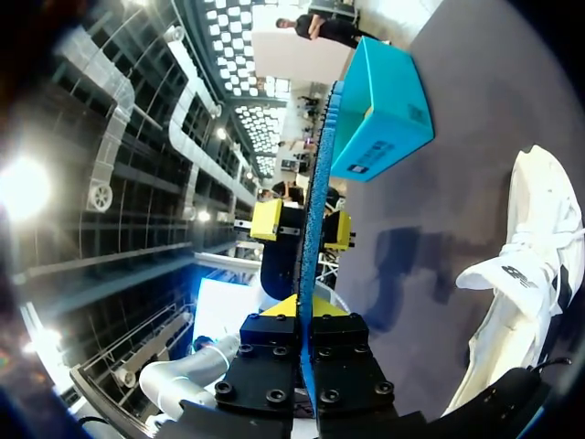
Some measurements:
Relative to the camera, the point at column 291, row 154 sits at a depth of seven hundred fifty-two centimetres.
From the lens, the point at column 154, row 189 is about four hundred thirty-two centimetres away.
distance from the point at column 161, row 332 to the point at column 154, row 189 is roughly four hundred fifty-eight centimetres
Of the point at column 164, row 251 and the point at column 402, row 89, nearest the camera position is the point at column 402, row 89.
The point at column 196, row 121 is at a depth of five hundred thirty centimetres.
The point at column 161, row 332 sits four hundred twenty-four centimetres from the camera.
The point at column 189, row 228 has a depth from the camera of six hundred twenty centimetres.
